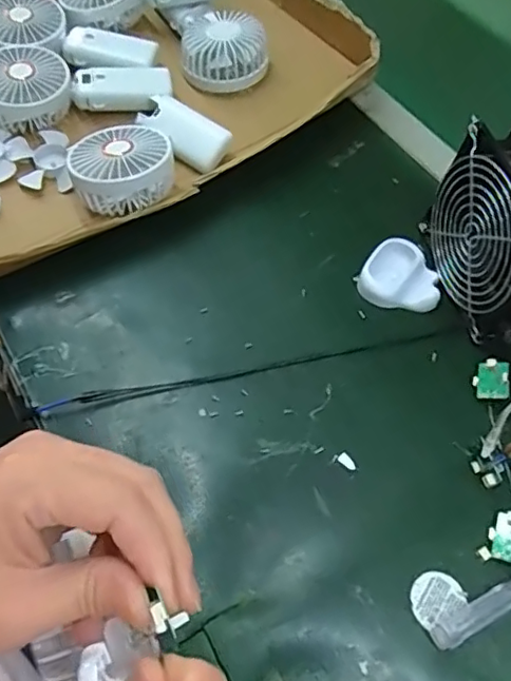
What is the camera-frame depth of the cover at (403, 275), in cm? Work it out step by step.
Opposite edges: (354, 278), (438, 278)
Physical size across the line of sight ≈ 6.7 cm
Apparent size = 438 - 354 = 84 px
Focal length ≈ 610 px
Distance from the camera = focal length * physical size / apparent size = 610 * 6.7 / 84 = 48.7 cm
